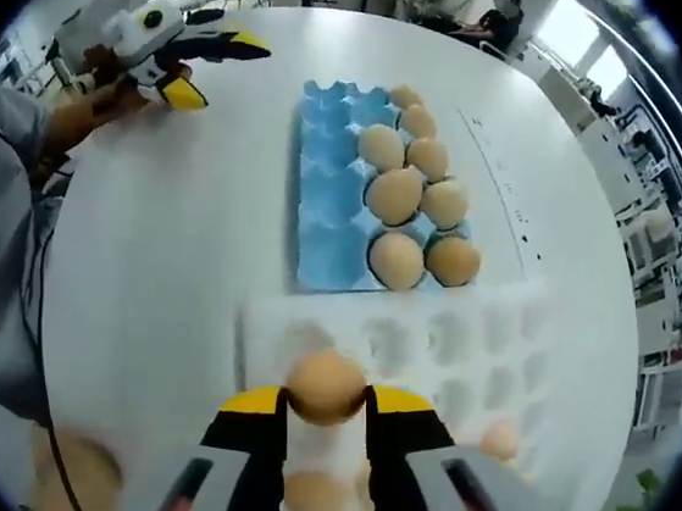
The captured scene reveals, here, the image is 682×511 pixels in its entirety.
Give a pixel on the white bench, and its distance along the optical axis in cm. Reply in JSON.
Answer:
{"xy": [165, 271], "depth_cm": 18.0}

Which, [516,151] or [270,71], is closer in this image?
[270,71]

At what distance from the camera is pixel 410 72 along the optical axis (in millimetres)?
354

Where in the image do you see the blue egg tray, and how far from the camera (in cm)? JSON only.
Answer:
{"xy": [348, 198], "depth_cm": 20.2}

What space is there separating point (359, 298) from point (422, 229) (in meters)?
0.074

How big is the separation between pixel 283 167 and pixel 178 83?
136 millimetres

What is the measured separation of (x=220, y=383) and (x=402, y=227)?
0.604 feet

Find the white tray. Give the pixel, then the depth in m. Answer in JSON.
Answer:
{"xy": [482, 332], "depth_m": 0.181}

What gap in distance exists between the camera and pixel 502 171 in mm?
303

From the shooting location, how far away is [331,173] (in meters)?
0.207

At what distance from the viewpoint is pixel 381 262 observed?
179mm

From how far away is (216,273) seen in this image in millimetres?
189

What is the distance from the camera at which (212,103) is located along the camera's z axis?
25.3 centimetres

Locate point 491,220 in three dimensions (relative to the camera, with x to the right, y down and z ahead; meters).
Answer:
(0.176, -0.043, 0.263)

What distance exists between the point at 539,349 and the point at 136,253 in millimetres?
399

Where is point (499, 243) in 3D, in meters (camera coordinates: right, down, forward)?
(0.181, -0.016, 0.254)

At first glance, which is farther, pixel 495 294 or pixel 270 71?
pixel 270 71

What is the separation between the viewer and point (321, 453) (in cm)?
12.8

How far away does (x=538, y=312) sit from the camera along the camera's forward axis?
0.202 meters

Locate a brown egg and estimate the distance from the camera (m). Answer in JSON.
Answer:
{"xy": [325, 387], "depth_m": 0.095}
